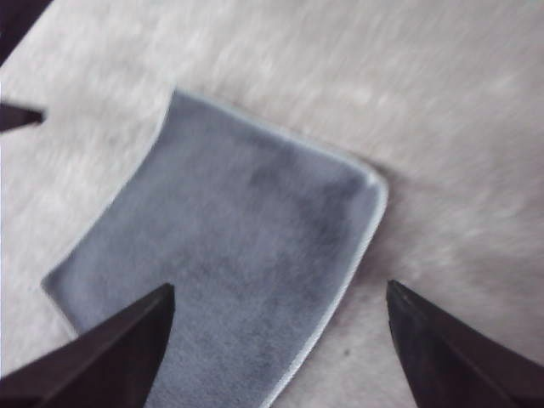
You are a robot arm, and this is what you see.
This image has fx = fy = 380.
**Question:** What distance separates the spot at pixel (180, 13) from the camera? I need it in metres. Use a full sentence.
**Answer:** The spot at pixel (180, 13) appears at a camera distance of 0.458 m.

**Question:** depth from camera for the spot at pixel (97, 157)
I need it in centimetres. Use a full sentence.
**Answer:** From the lens, the spot at pixel (97, 157) is about 41.0 cm away.

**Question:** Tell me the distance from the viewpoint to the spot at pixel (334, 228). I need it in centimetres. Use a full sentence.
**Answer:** The z-distance from the camera to the spot at pixel (334, 228) is 24.5 cm.

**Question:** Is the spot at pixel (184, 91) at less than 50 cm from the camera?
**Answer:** yes

